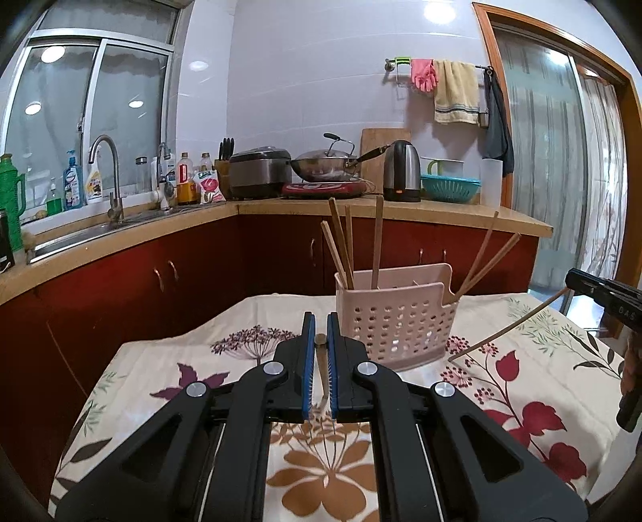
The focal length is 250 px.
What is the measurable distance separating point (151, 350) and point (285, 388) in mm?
440

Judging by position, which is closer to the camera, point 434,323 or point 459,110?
point 434,323

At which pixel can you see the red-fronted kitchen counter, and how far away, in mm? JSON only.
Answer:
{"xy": [401, 211], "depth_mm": 692}

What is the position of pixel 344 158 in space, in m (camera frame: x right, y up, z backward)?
(0.088, 0.400, -0.921)

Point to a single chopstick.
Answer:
[320, 340]

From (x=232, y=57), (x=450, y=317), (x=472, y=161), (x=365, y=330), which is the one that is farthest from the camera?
(x=232, y=57)

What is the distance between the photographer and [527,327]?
385 millimetres

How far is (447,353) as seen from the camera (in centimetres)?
36.0

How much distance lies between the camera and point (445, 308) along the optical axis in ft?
1.036

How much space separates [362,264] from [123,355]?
707 mm

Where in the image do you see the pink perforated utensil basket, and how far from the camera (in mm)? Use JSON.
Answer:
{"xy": [397, 321], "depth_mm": 305}

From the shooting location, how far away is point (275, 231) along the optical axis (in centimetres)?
89.1

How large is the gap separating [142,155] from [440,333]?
1.580 meters

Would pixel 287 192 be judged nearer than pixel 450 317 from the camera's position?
No

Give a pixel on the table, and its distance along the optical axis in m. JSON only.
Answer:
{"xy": [161, 361], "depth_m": 0.336}

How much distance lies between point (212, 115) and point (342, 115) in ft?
2.832

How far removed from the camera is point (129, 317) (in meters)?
0.503

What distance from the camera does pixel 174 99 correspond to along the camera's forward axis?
3.406 ft

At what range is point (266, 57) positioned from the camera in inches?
47.48

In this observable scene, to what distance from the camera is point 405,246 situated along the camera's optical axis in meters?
0.722

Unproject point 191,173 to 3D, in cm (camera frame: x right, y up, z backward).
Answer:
(-65.0, 42.9, -106.3)
